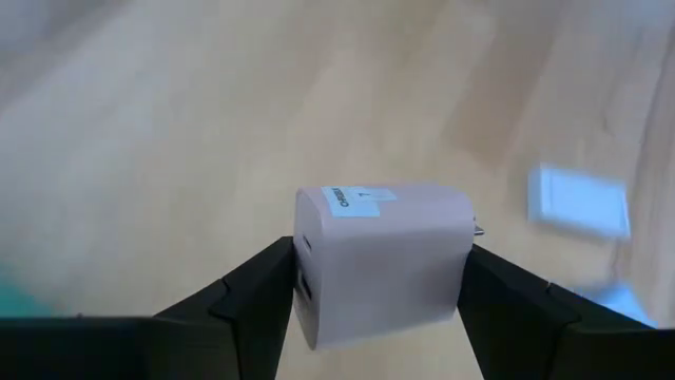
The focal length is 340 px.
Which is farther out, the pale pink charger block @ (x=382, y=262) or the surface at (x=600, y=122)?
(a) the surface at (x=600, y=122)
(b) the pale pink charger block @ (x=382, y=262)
a
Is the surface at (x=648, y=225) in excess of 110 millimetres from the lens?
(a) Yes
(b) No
a
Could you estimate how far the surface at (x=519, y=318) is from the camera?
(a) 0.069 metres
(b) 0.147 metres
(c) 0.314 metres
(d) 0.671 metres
a
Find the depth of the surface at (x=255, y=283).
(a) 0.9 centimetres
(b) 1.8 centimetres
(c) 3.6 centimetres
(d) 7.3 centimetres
d
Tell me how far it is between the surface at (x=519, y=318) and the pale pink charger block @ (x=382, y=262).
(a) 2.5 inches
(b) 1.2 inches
b
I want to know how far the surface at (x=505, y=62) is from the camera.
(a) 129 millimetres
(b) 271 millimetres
b
